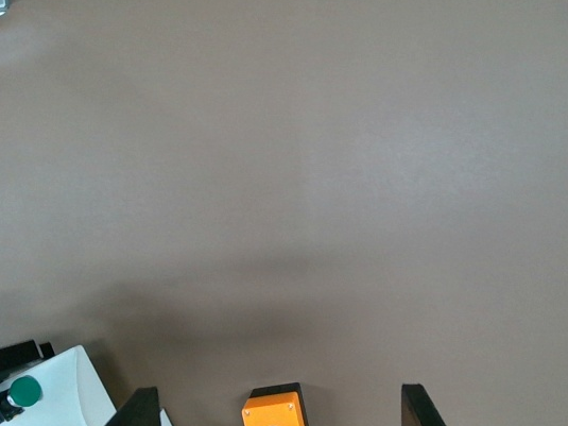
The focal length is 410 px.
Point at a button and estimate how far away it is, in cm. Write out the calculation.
Pixel: (26, 389)
Endpoints: (17, 379), (34, 404)
Span in the image = √((34 - 17)² + (404 - 379)²) = 30 px
Physical span ≈ 3.9 cm
Distance from the camera = focal length × physical span / span in the image = 410 × 3.9 / 30 = 53.3 cm
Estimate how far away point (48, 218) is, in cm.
60.6
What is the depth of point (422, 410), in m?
0.127
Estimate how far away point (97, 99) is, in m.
0.580
